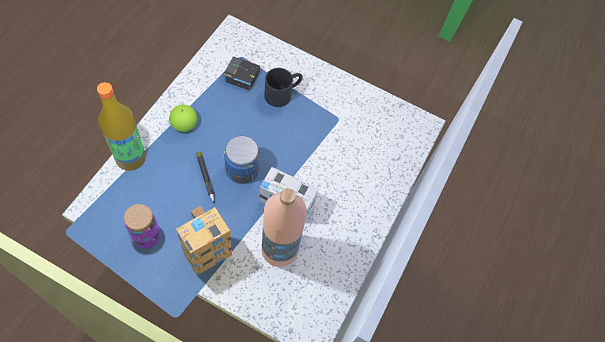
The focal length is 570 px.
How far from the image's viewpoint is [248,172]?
4.564ft

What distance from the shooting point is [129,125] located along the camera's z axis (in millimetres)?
1280

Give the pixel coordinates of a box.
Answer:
(205, 241)

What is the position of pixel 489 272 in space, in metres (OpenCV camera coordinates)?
(0.770, 0.420, 2.365)

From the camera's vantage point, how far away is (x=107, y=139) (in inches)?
51.61

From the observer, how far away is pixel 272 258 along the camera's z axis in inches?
51.61

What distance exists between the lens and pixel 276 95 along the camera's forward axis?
151.1cm

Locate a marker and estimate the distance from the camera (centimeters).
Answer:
(205, 175), 143.1 centimeters

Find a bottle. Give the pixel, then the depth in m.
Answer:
[120, 130], 1.270 m

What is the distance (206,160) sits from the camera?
146.6 cm

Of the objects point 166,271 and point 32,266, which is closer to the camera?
point 32,266

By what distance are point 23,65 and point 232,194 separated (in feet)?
5.66

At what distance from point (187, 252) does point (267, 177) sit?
0.27 meters

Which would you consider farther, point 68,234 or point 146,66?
point 146,66

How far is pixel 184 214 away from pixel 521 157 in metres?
1.80

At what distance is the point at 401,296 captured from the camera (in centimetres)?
228.7

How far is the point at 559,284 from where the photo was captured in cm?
236.7

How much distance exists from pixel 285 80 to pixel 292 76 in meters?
0.05

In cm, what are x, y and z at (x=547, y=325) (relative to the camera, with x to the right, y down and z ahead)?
(97.7, 61.6, 228.4)

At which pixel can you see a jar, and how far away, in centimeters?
(141,225), 124.9 centimeters
